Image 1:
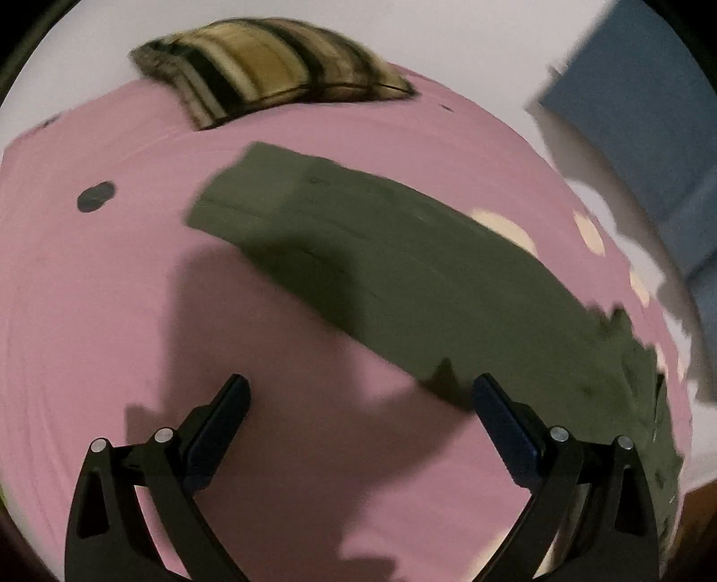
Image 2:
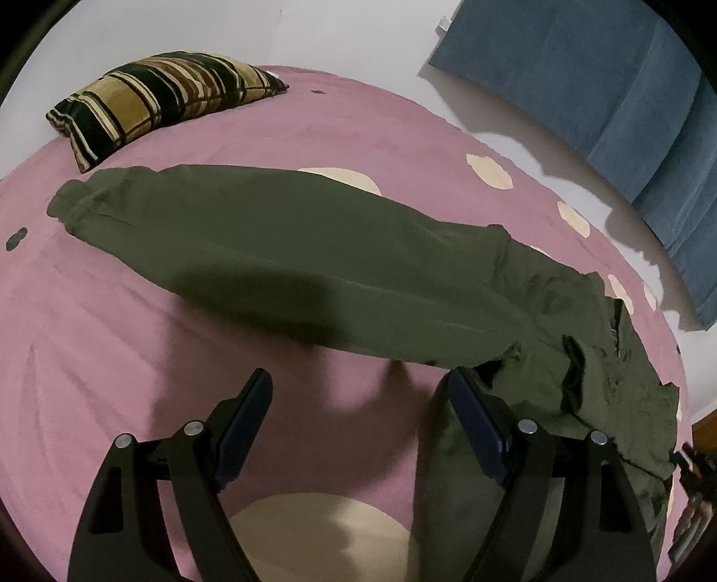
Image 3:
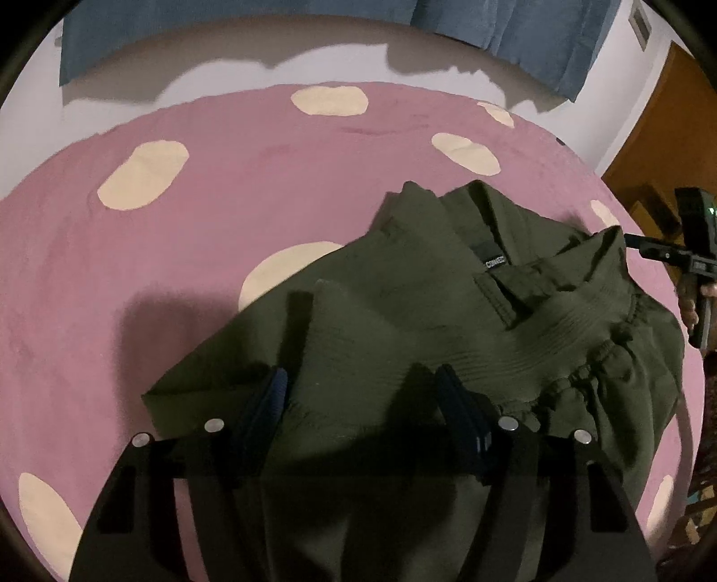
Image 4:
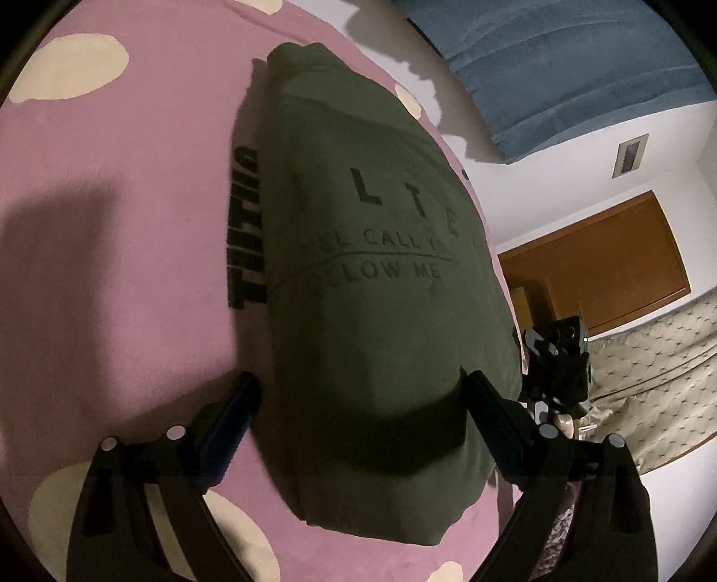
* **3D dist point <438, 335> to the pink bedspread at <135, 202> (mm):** 150
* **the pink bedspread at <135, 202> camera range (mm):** 88
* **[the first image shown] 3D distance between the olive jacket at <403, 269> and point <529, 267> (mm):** 121
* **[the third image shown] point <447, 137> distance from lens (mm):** 328
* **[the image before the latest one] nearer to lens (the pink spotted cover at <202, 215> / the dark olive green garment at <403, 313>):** dark olive green garment
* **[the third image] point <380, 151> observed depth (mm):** 269
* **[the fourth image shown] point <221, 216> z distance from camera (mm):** 125
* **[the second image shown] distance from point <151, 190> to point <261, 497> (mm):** 238
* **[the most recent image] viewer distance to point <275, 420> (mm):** 118
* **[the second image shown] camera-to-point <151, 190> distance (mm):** 172
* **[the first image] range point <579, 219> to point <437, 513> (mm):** 541
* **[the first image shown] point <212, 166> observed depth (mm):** 169
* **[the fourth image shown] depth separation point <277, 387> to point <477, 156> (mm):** 833
